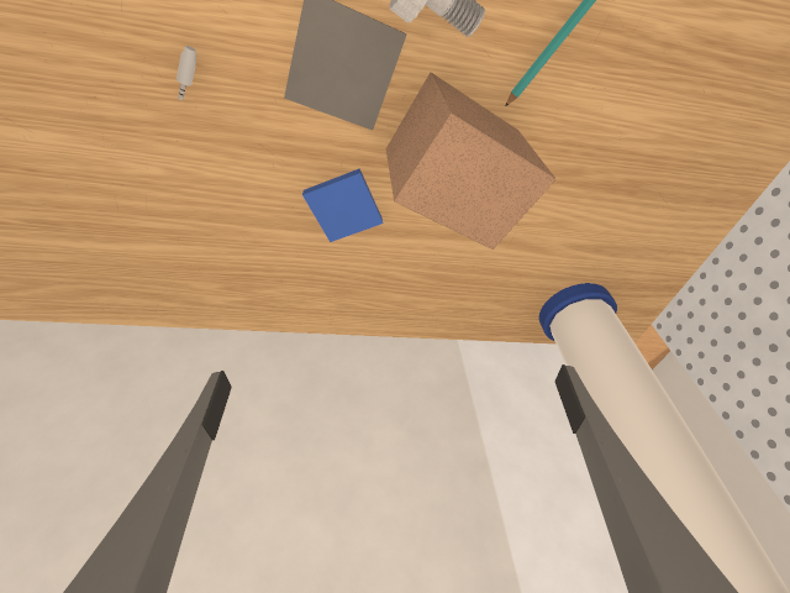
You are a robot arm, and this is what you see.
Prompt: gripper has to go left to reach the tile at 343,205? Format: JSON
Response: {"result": true}

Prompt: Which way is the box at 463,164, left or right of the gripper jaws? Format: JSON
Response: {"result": "right"}

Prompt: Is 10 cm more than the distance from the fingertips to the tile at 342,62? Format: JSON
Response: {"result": false}

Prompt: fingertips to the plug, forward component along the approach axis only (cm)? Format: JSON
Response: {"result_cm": 25.3}

